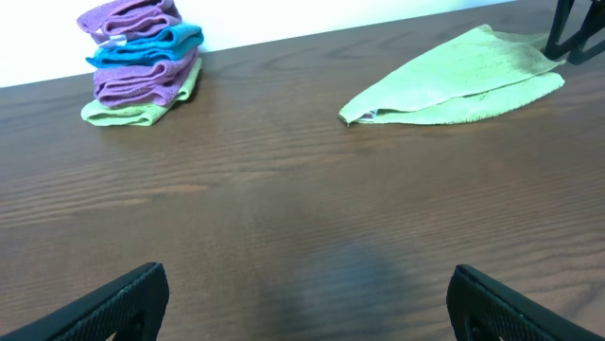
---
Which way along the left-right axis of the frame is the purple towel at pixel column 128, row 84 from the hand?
Left.
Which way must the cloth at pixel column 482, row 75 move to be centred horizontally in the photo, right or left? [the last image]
Left.
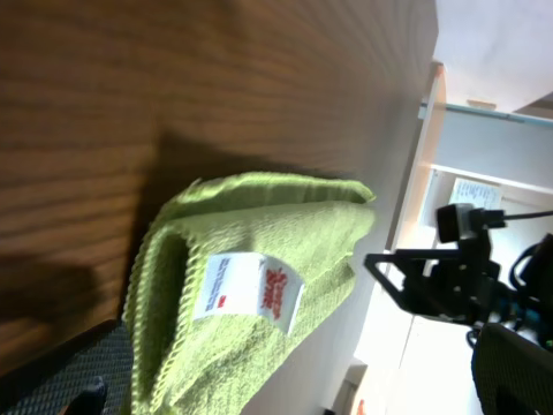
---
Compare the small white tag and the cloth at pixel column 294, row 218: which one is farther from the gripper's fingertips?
The cloth.
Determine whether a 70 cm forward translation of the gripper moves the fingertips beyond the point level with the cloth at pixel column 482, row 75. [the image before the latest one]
Yes.
